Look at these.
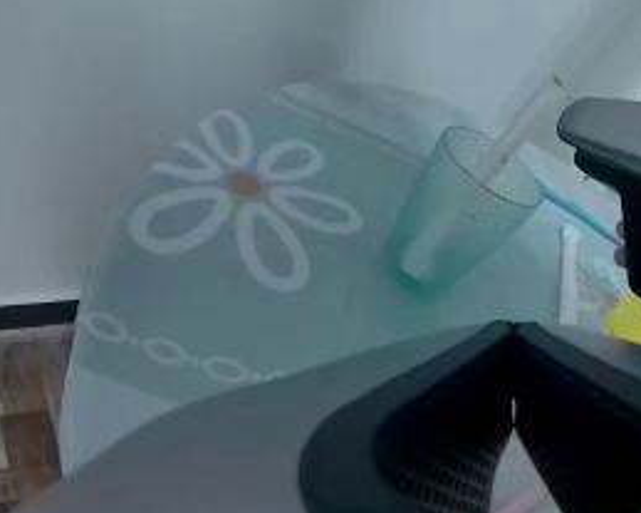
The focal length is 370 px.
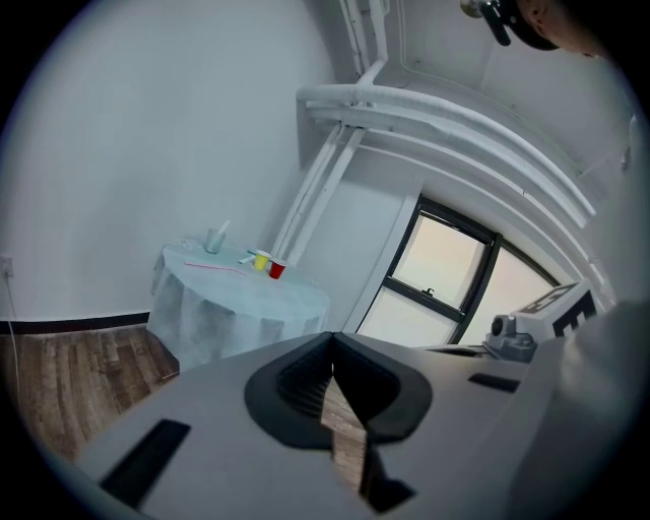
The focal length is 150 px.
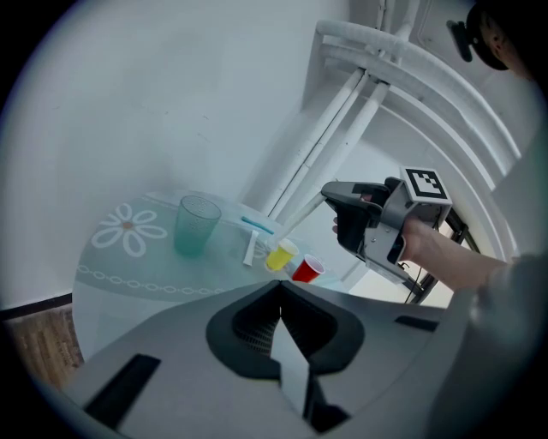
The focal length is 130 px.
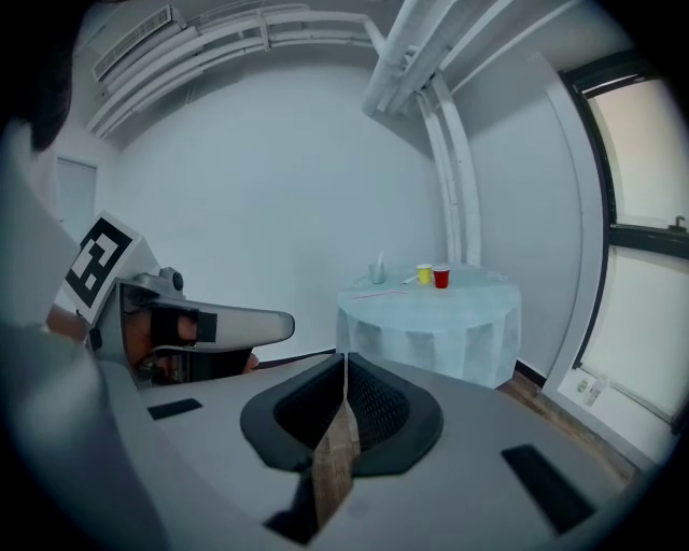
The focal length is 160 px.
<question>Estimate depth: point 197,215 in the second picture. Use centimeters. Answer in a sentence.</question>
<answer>The image puts point 197,215 in the second picture at a depth of 78.1 cm.</answer>
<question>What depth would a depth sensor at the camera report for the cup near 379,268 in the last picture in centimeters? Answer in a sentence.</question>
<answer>From the lens, the cup near 379,268 in the last picture is about 78.3 cm away.</answer>
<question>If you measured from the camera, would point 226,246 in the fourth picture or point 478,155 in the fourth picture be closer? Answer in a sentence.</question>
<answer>Between point 226,246 in the fourth picture and point 478,155 in the fourth picture, the one that comes first in depth is point 478,155 in the fourth picture.</answer>
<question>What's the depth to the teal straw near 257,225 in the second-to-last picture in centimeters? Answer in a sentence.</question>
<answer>The range from the camera to the teal straw near 257,225 in the second-to-last picture is 53.7 cm.</answer>
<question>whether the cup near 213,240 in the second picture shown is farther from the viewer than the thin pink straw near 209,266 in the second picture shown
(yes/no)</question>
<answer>Yes.</answer>
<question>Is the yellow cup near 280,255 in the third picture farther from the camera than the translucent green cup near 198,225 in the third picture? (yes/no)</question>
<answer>Yes.</answer>
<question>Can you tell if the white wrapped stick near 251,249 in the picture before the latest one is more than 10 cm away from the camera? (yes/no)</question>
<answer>Yes.</answer>
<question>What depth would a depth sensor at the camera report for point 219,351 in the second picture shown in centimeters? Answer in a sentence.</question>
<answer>The distance between the lens and point 219,351 in the second picture shown is 34.8 cm.</answer>
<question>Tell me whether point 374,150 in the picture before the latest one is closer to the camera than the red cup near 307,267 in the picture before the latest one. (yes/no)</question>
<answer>No.</answer>
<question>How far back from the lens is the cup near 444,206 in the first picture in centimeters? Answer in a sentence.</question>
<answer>The cup near 444,206 in the first picture has a depth from the camera of 20.3 cm.</answer>
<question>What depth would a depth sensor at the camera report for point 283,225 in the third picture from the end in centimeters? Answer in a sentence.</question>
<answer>The camera is separated from point 283,225 in the third picture from the end by 116.0 cm.</answer>
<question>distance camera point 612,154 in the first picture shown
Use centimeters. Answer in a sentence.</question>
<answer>The camera depth at point 612,154 in the first picture shown is 13.4 cm.</answer>
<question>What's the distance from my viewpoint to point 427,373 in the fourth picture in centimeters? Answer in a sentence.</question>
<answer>From the look of it, point 427,373 in the fourth picture is 6.9 cm from the camera.</answer>
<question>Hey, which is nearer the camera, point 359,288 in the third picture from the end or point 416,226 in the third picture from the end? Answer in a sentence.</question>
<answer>Looking at point 359,288 in the third picture from the end and point 416,226 in the third picture from the end, what sits nearer the lens is point 359,288 in the third picture from the end.</answer>
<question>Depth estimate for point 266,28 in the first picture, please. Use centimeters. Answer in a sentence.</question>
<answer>From where the picture was taken, point 266,28 in the first picture is about 49.0 cm away.</answer>
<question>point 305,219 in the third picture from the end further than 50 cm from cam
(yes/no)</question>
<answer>Yes.</answer>
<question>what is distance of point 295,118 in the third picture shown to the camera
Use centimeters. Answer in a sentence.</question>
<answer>The camera sees point 295,118 in the third picture shown at a depth of 89.1 cm.</answer>
